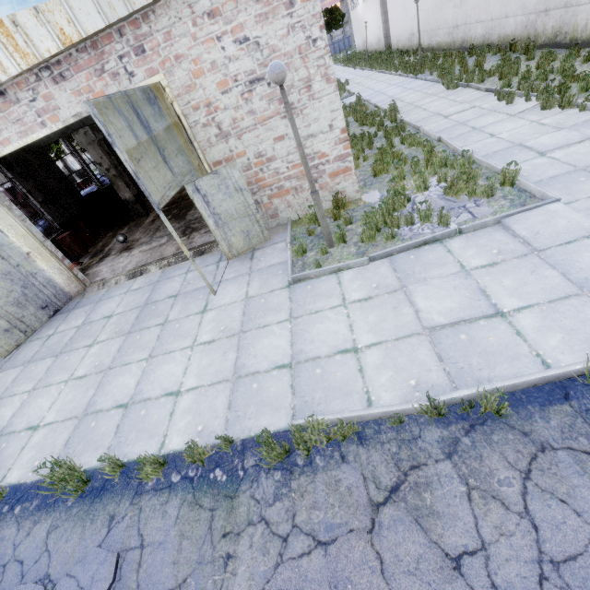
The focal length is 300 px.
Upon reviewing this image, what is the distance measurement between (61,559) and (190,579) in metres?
1.86

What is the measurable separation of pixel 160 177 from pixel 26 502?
5582mm

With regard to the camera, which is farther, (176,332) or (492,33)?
(492,33)

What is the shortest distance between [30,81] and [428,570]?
10.3 metres

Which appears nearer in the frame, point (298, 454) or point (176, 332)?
point (298, 454)

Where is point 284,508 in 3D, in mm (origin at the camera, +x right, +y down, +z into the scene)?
(-112, 2264, 3129)

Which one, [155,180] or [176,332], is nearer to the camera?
[155,180]

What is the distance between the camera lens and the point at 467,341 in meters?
3.84

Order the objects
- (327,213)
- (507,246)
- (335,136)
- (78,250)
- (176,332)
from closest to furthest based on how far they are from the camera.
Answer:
(507,246) < (176,332) < (335,136) < (327,213) < (78,250)

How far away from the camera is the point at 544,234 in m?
4.71

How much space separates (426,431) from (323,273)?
3.44 meters

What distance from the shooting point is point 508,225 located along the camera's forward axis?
16.7 ft

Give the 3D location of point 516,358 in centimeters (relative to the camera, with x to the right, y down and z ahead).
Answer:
(261, 74, 347)

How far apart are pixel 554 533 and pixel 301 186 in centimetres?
748

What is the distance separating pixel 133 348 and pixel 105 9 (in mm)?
6441

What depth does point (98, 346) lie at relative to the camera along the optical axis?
687 centimetres

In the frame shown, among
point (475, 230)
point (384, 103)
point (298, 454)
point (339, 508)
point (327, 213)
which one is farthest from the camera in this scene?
point (384, 103)

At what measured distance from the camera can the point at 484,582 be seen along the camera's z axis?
2.29m

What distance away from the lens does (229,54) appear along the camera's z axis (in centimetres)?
606

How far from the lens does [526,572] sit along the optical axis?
226 centimetres

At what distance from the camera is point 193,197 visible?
6461mm

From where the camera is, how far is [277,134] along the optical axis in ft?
23.0

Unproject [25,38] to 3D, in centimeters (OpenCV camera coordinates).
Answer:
(-515, -490, 563)
